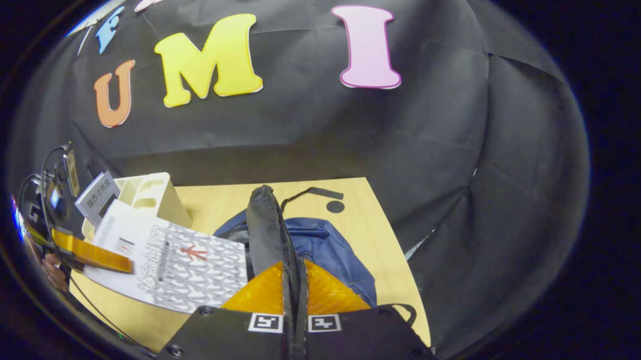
Question: Depth estimate for the blue schoolbag at (333, 246), please. Use m. A rough figure will do. Leave out the unit.
Answer: 0.44

Question: How far apart, point to point, are the blue schoolbag at (333, 246) and pixel (289, 131)? Use m. A rough figure will do. Leave out the unit.
Answer: 0.39

Question: Quick check: how far is pixel (302, 72) from pixel (194, 112)? Use m. A rough figure will do. Leave out the unit.
Answer: 0.36

Question: Pixel (194, 112) is how far from the camera? Use m. A rough figure will do. Leave out the unit.
Answer: 0.51

